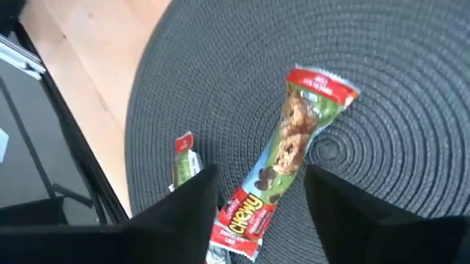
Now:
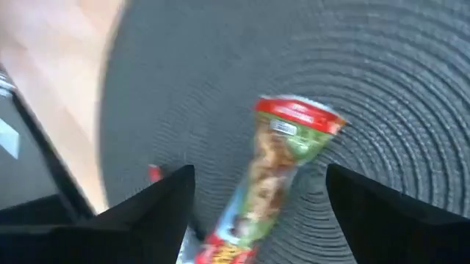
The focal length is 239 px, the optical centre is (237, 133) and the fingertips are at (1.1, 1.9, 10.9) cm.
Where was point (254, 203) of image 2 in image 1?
[281, 156]
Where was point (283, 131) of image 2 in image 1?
[308, 98]
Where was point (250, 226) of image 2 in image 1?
[275, 178]
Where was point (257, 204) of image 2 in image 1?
[281, 158]
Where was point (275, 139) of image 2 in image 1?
[300, 102]
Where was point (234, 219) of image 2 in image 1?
[260, 173]
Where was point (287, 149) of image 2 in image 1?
[311, 112]
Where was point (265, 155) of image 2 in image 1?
[293, 114]
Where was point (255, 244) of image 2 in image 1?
[275, 199]
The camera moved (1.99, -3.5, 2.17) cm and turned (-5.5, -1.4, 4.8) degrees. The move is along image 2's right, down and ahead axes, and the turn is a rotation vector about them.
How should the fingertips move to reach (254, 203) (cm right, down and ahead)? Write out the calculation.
In image 1: (281, 156)
Lens distortion: small
Without the rotation = (281, 156) rotated by (5.5, 1.4, -4.8) degrees = (288, 129)
Disparity in y = 129 - 203 = -74 px
Pixels from centre = 129 - 133 = -4 px
Depth = (focal length × move down - pixels from centre × move ahead) / disparity = (239 × (-3.5) - (-4) × 2.17) / (-74) = (-836.5 - (-8.68)) / (-74) = -827.82 / (-74) = 11.2 cm
Right of the camera = (x - centre x) × depth / focal length = (254 - 237) × 11.2 / 239 = 0.8 cm
Down from the camera = (y - centre y) × depth / focal length = (203 - 133) × 11.2 / 239 = 3.3 cm
From the fingertips = (right, down, depth) - fingertips = (0.8, 3.3, 11.2) - (1.1, 1.9, 10.9) = (-0.3, 1.4, 0.3) cm
Between the fingers? maybe
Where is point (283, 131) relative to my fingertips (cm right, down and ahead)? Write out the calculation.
In image 1: (308, 98)
Lens distortion: small
Without the rotation = (308, 98) rotated by (5.5, 1.4, -4.8) degrees = (312, 68)
Disparity in y = 68 - 131 = -63 px
Pixels from centre = 68 - 133 = -65 px
Depth = (focal length × move down - pixels from centre × move ahead) / disparity = (239 × (-3.5) - (-65) × 2.17) / (-63) = (-836.5 - (-141.05)) / (-63) = -695.45 / (-63) = 11.0 cm
Right of the camera = (x - centre x) × depth / focal length = (283 - 237) × 11.0 / 239 = 2.1 cm
Down from the camera = (y - centre y) × depth / focal length = (131 - 133) × 11.0 / 239 = -0.1 cm
From the fingertips = (right, down, depth) - fingertips = (2.1, -0.1, 11.0) - (1.1, 1.9, 10.9) = (1.0, -2.0, 0.1) cm
Between the fingers? maybe
